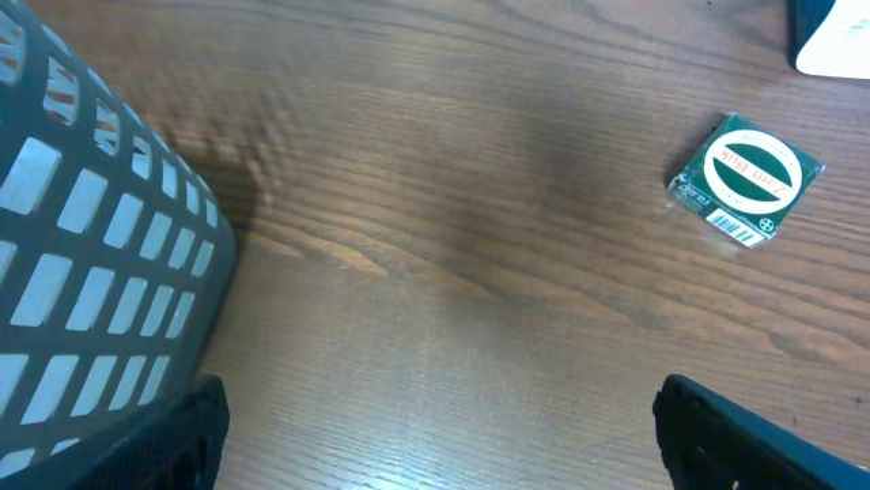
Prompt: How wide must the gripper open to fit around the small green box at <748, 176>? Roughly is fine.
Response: 6 cm

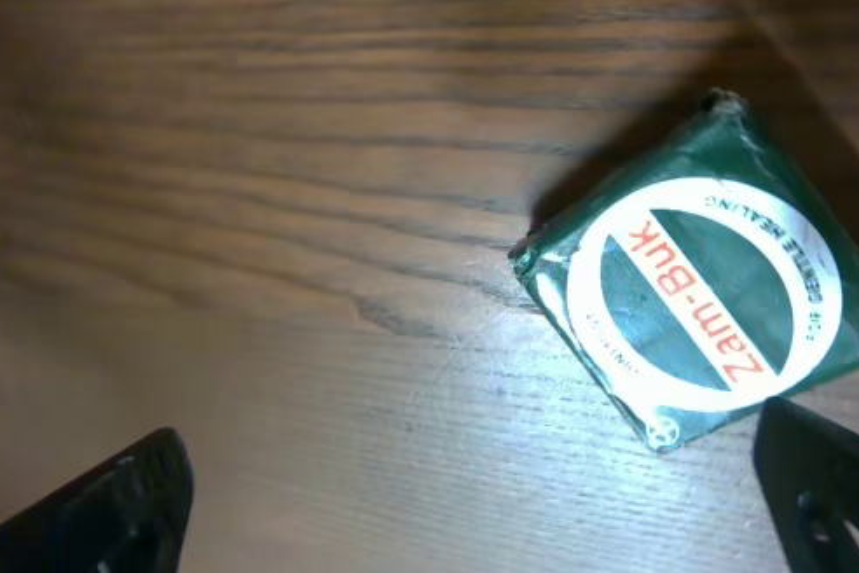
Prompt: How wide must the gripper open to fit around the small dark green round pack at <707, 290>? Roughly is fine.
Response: 6 cm

